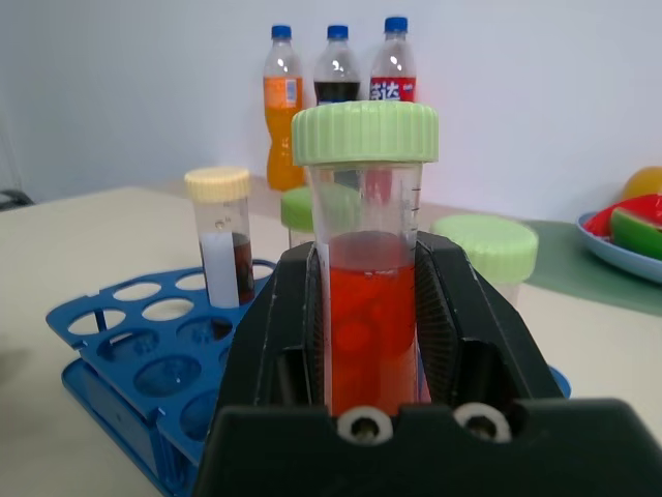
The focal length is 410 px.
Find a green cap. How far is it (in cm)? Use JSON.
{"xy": [378, 129], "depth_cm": 7.6}
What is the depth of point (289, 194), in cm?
17.1
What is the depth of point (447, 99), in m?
0.548
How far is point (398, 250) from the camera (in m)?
0.088
